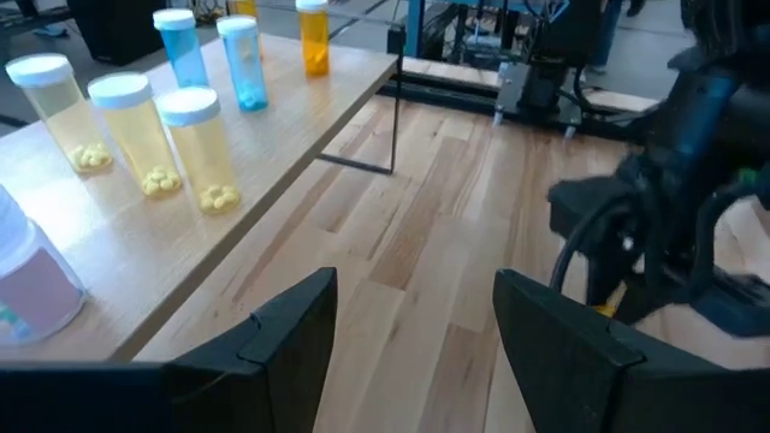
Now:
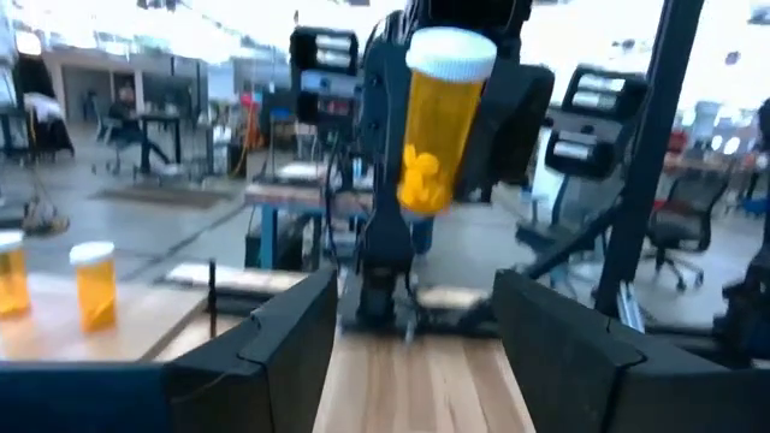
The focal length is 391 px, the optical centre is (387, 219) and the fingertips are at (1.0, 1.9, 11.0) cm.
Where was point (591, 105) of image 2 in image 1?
out of view
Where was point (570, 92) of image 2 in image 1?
out of view
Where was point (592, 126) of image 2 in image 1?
out of view
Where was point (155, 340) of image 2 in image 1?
[360, 94]
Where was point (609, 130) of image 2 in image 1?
out of view
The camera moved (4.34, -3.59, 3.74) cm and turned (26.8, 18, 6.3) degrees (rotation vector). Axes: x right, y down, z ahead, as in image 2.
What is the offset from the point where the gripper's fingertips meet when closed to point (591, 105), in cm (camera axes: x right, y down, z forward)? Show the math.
Match in image 1: out of view, so can't triangulate
Depth by eye ≈ 20.5 cm
Right of the camera ≈ 10.8 cm
Down from the camera ≈ -6.1 cm
From the fingertips = (right, down, depth) - fingertips = (10.8, -6.1, 20.5) - (1.0, 1.9, 11.0) = (9.8, -8.0, 9.5) cm
Between the fingers? no
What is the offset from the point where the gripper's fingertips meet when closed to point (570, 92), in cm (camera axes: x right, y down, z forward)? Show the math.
Match in image 1: out of view, so can't triangulate
Depth by eye ≈ 20.8 cm
Right of the camera ≈ 9.8 cm
Down from the camera ≈ -6.9 cm
From the fingertips = (right, down, depth) - fingertips = (9.8, -6.9, 20.8) - (1.0, 1.9, 11.0) = (8.8, -8.8, 9.8) cm
Between the fingers? no
